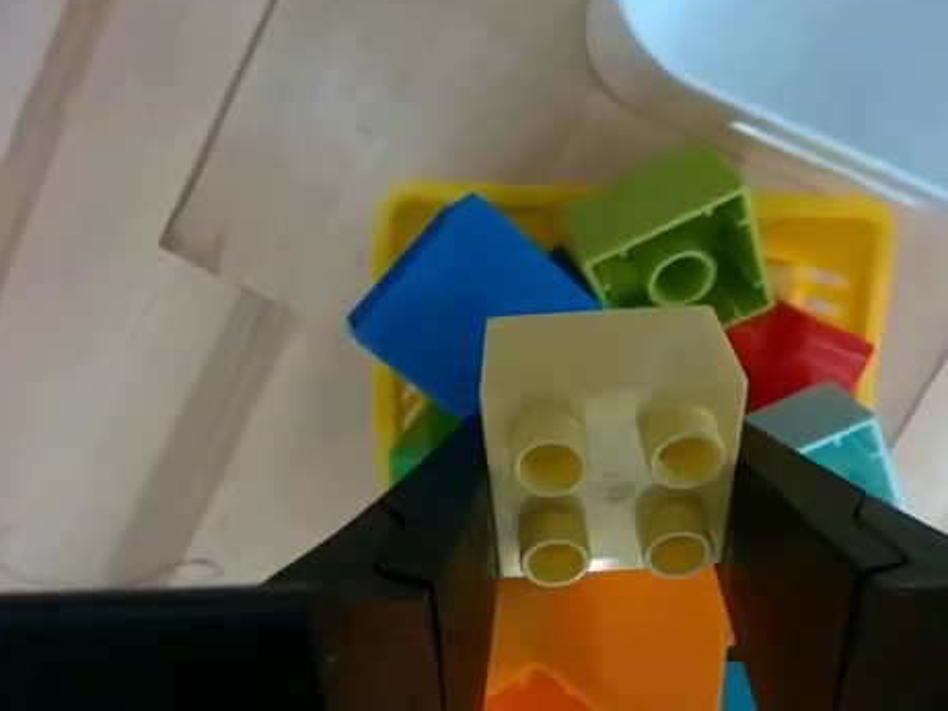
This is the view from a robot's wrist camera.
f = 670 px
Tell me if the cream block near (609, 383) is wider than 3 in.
No.
